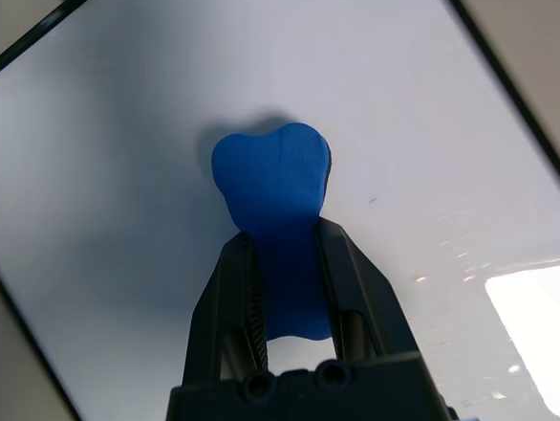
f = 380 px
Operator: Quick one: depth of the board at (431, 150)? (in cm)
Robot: It's 15.4 centimeters away.
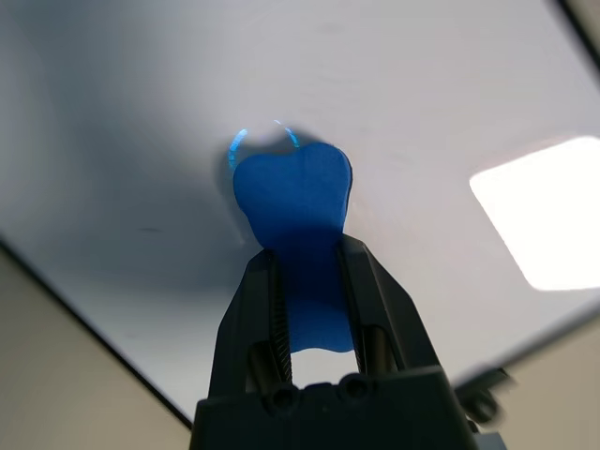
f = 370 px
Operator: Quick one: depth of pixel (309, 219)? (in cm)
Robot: It's 12.9 centimeters away.
